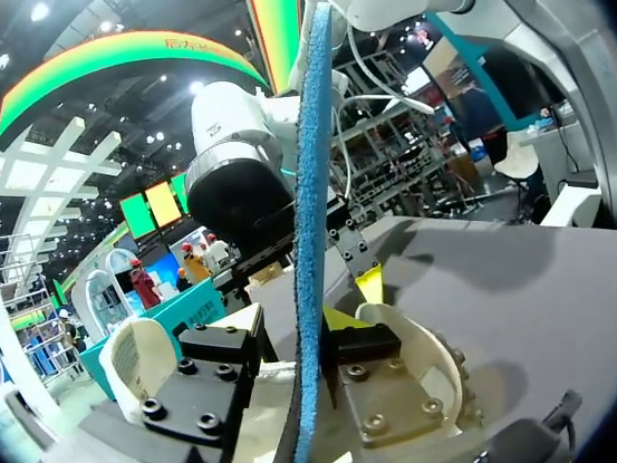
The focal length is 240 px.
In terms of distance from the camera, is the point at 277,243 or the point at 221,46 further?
the point at 221,46

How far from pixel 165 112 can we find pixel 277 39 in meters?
3.305

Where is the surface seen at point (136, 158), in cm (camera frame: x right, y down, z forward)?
(-510.3, -210.0, 542.3)

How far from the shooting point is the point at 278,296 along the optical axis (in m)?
0.674

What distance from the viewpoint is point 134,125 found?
4325 mm

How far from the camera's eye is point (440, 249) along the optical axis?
1.220 feet

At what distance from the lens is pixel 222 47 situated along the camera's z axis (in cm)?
361.1

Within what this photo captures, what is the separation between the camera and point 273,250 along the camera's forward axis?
8.00 inches

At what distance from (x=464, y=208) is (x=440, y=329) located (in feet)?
9.260

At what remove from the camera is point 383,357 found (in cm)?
7.4

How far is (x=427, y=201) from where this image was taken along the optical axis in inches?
95.04

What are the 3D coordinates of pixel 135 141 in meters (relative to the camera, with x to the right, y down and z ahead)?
(-4.712, -2.414, 4.823)

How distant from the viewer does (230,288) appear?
0.636 ft

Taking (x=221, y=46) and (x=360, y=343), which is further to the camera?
(x=221, y=46)

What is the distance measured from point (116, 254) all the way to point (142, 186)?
2.974 meters

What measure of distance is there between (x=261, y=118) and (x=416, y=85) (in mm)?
6343

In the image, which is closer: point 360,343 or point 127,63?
point 360,343

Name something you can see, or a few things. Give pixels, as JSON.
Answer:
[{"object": "raised insole", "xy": [311, 176]}]
